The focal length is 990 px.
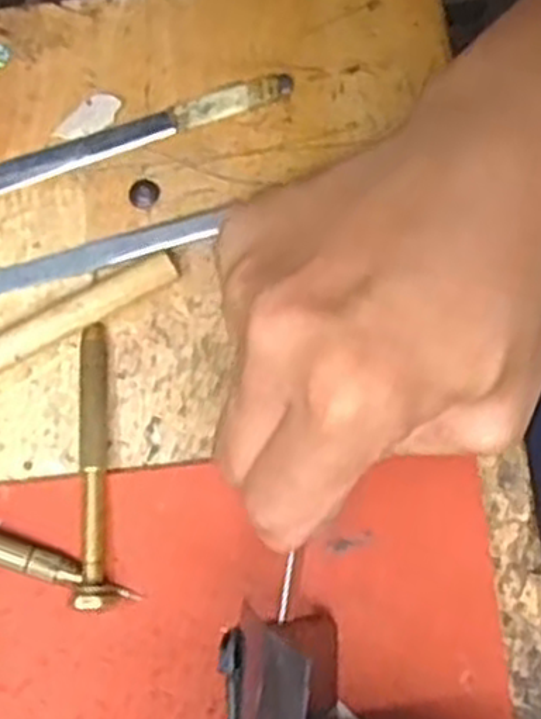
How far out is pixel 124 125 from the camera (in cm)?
35.9

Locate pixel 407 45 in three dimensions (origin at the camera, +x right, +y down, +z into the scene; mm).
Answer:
(51, -117, 356)

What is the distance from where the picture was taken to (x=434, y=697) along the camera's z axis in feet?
1.008

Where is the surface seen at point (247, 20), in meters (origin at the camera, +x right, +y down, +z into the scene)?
(-0.009, -0.127, 0.362)

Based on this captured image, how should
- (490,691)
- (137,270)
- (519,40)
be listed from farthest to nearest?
(137,270), (490,691), (519,40)

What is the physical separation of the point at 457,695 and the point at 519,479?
6.9 cm

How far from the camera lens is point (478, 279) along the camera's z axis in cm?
24.1

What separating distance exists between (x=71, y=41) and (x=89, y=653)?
217 millimetres

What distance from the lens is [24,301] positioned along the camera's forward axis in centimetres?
34.8

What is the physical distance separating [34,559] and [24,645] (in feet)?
0.087

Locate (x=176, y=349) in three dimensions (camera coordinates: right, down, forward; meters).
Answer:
(-0.032, -0.004, 0.342)

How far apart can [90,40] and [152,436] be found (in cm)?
15.2

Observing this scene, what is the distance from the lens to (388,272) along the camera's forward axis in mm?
242

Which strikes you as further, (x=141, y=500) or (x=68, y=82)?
(x=68, y=82)

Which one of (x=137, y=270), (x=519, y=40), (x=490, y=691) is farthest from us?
(x=137, y=270)

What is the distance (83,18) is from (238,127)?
7.6cm

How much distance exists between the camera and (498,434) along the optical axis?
260mm

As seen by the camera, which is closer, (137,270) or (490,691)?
(490,691)

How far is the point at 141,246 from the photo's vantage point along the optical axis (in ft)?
1.126

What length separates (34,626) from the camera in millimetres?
323

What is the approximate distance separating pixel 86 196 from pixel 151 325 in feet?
0.178

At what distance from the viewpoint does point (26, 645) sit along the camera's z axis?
0.322 m

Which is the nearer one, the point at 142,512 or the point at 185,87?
the point at 142,512
